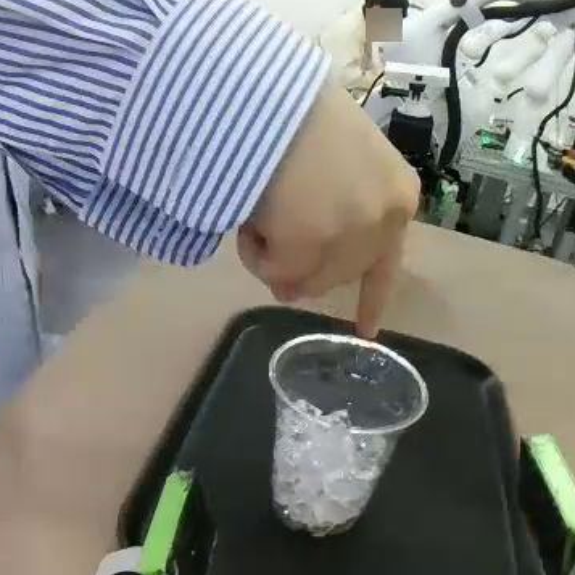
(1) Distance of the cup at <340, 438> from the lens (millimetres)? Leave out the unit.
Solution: 308
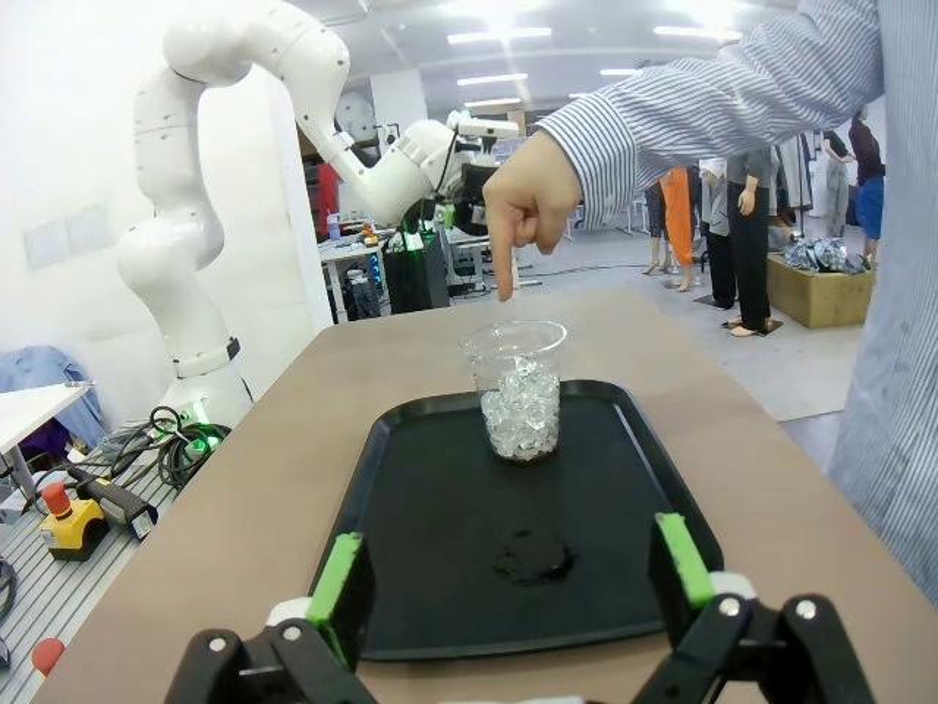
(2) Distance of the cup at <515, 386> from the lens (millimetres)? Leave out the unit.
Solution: 409
